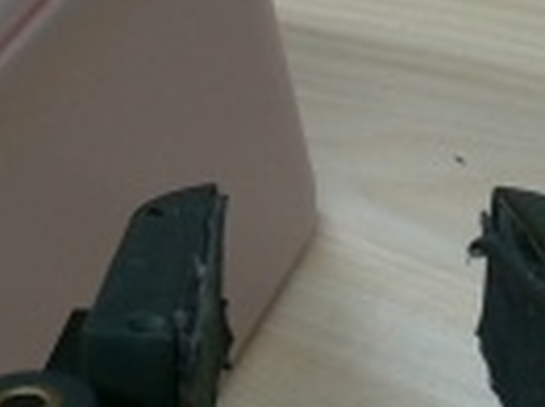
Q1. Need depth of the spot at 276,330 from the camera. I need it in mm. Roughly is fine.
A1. 241 mm.

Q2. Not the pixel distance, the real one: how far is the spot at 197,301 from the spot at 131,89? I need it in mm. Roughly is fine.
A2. Straight line: 87 mm.

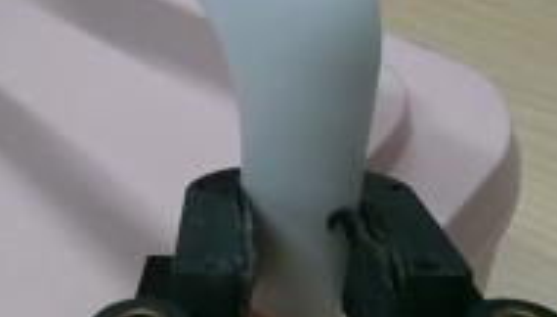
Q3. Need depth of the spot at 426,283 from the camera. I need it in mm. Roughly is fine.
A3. 74 mm.

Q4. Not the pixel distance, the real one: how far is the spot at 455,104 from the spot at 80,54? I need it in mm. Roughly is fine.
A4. Straight line: 114 mm.

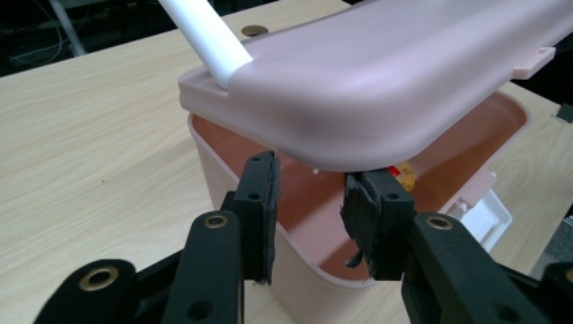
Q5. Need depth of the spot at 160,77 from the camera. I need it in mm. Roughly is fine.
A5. 428 mm.

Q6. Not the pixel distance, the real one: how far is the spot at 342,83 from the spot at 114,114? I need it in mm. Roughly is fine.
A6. Straight line: 373 mm.

